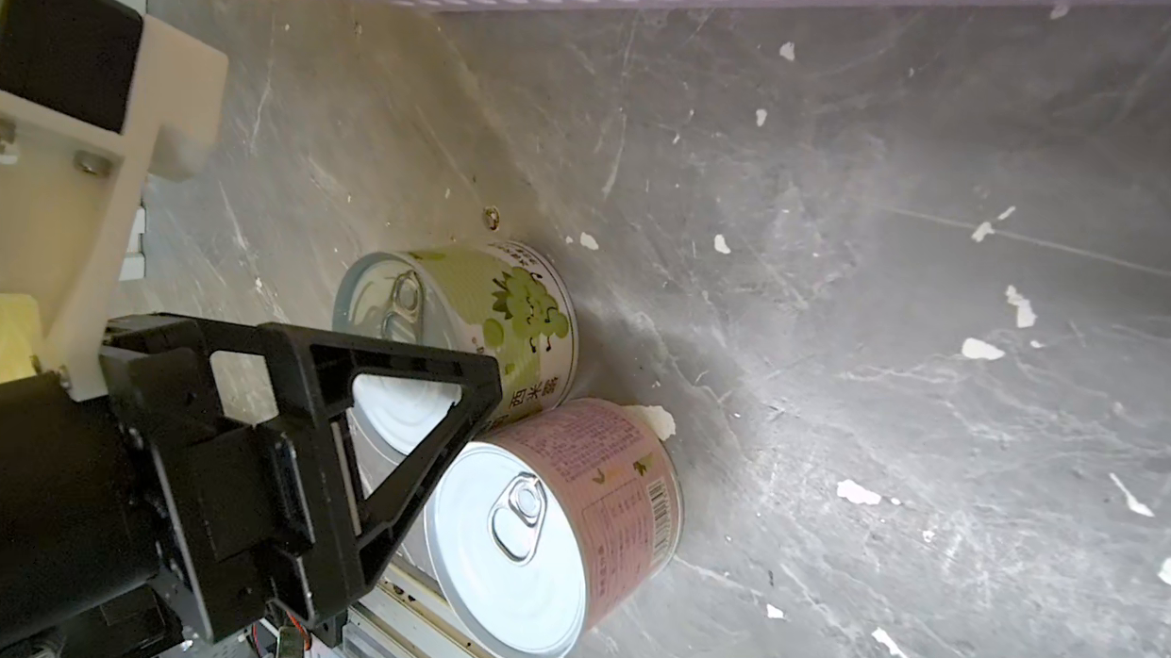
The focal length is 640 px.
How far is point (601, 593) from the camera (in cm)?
20.7
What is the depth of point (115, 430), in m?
0.155
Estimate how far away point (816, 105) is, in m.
0.189
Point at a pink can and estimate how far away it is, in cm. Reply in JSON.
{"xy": [554, 511], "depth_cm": 20.2}
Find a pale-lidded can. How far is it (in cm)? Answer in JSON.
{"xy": [472, 299], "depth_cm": 22.2}
